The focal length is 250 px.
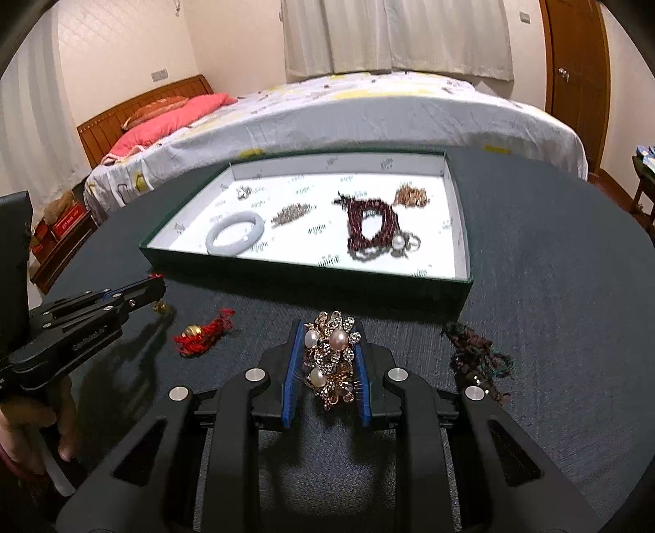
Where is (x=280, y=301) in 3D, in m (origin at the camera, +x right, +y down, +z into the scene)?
(-0.036, 0.028, 0.188)

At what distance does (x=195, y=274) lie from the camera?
0.22 m

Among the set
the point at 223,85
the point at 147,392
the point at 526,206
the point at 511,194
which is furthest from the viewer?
the point at 223,85

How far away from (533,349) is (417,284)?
99mm

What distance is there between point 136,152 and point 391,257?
1.25 meters

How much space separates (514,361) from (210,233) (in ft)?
1.00

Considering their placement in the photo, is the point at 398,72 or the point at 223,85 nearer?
the point at 398,72

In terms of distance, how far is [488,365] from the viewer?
0.373ft

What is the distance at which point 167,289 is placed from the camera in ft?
0.73

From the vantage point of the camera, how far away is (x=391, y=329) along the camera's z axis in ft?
0.51

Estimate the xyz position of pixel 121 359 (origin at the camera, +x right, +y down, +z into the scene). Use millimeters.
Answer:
(-195, 91, 165)

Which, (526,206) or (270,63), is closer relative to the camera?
(526,206)

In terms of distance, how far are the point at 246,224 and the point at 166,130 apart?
119.7 centimetres

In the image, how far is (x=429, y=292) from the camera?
143mm

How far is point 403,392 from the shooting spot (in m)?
0.07

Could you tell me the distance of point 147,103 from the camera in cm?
117.6

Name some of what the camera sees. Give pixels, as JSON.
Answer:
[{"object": "red cord", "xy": [202, 332]}, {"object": "dark red bead bracelet", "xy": [370, 230]}, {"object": "pearl ring", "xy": [403, 243]}]

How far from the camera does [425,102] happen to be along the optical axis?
40.4cm
